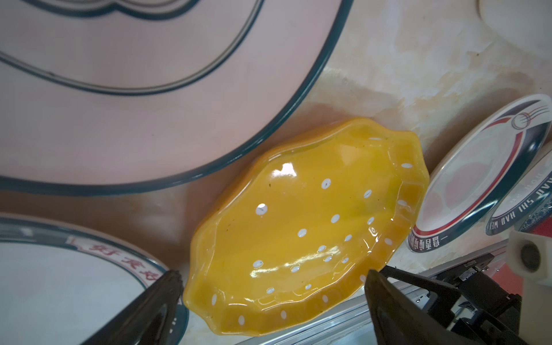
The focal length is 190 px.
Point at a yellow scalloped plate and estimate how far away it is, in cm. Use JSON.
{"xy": [307, 223], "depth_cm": 14.8}
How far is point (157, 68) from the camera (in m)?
0.08
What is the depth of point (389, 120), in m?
0.14
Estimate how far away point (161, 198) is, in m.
0.11
